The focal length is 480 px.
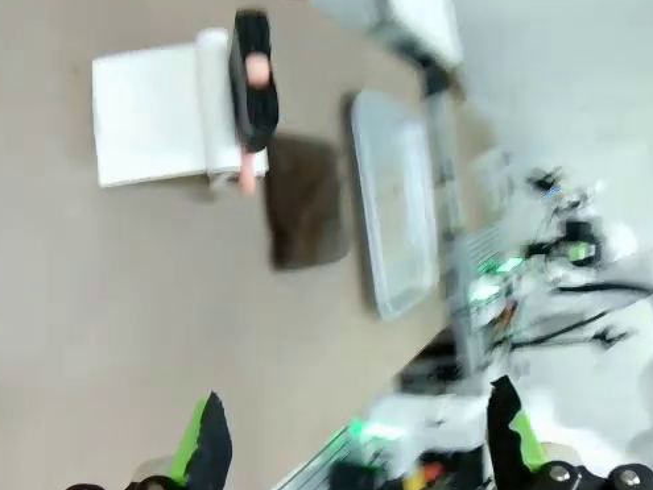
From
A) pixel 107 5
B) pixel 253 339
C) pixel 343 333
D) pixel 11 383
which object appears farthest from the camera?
pixel 343 333

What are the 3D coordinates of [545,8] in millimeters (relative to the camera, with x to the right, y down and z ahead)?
(1725, -1858, 3183)

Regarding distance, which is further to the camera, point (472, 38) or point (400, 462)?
point (472, 38)

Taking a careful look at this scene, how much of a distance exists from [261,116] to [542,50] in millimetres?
3762

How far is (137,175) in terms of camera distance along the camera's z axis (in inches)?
13.59

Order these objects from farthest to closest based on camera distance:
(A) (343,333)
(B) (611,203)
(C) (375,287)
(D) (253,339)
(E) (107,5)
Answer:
(B) (611,203) > (C) (375,287) > (A) (343,333) > (D) (253,339) > (E) (107,5)

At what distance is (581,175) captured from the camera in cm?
328.4

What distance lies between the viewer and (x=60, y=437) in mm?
285

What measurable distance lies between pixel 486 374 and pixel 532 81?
2447 millimetres

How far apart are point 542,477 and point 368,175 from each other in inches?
25.18

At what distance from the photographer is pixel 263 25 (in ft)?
0.952

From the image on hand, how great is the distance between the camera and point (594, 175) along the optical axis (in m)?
3.227

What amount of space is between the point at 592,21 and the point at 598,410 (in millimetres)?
3062

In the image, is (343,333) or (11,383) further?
(343,333)

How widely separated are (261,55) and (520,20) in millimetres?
3837

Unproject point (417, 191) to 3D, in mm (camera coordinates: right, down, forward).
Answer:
(185, -108, 957)

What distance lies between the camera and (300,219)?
0.555 meters

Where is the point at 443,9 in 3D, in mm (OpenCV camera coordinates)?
(399, -795, 1457)

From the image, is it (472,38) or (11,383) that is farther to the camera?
(472,38)

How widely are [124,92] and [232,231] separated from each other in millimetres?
184

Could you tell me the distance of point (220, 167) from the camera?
346 mm

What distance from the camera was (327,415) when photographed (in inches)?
23.75

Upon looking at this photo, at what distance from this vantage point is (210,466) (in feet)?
0.360
